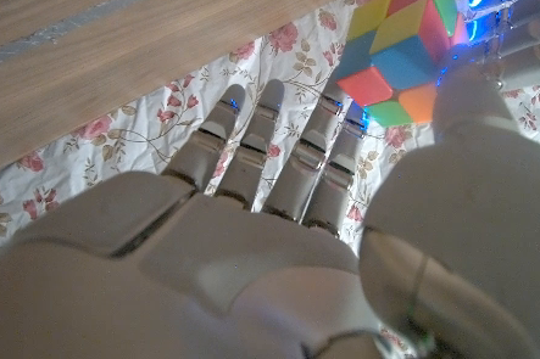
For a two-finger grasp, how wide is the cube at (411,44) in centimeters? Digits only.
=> 3.4
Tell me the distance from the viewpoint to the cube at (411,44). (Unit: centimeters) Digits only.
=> 11.4
